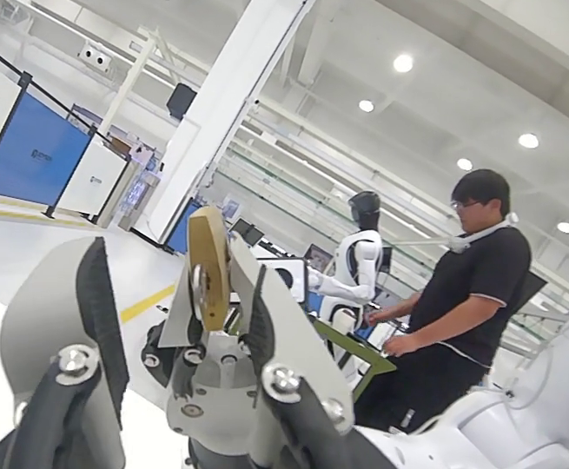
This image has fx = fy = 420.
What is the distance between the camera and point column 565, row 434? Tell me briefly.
Somewhere near 0.42 m.
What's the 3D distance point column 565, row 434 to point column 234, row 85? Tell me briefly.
It comes to 4.70 m.
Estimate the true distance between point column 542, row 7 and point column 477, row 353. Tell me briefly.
It comes to 3.43 m.
